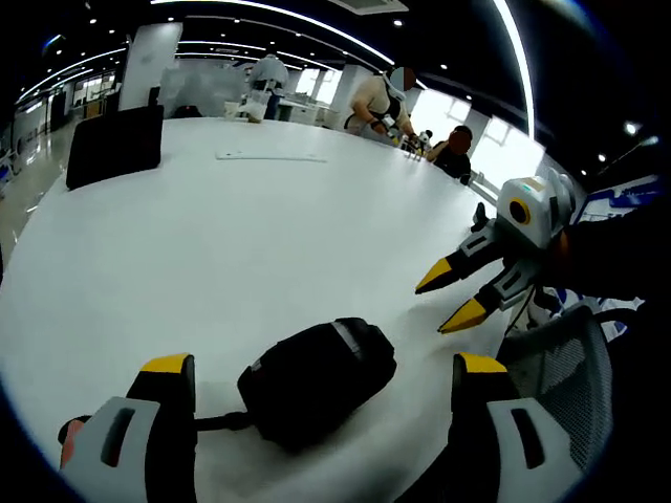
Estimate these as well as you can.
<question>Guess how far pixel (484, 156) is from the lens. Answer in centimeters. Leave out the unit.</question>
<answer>372.7</answer>
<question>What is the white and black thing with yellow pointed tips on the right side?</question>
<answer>It is another two-fingered gripper.</answer>
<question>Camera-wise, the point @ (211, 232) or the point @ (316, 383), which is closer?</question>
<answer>point @ (316, 383)</answer>
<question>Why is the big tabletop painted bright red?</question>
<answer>The tabletop isn't red; it is white.</answer>
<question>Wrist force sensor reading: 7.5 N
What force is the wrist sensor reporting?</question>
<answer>7.5 N</answer>
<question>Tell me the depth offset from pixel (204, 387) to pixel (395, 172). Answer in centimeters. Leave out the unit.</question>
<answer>66.0</answer>
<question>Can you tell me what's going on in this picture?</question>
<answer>A gripper camera looks over a large white table with a dark object between the gripper's fingers, another yellow-tipped gripper at the right, and people working in the background of a bright indoor room.</answer>
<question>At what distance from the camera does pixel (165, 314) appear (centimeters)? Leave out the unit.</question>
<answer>14.7</answer>
